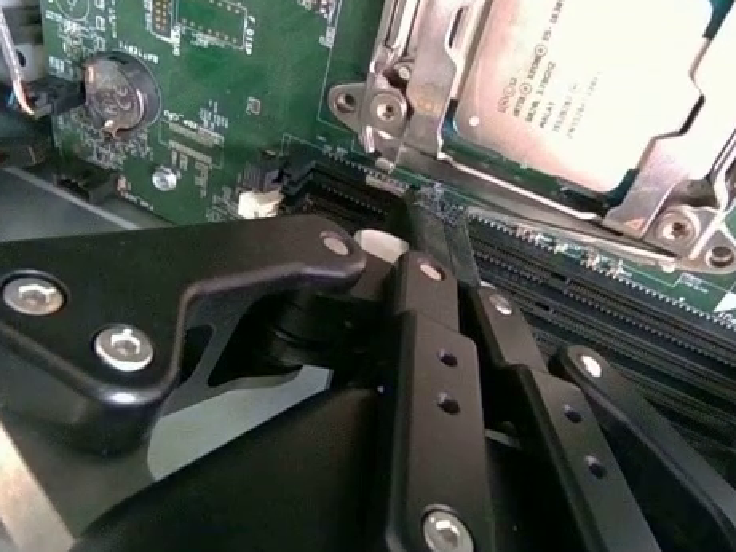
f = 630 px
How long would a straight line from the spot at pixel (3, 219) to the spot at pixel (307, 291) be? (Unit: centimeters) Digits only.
13.6

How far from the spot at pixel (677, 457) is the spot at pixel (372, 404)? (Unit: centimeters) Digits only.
5.1

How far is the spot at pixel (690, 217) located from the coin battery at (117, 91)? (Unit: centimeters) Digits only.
15.0

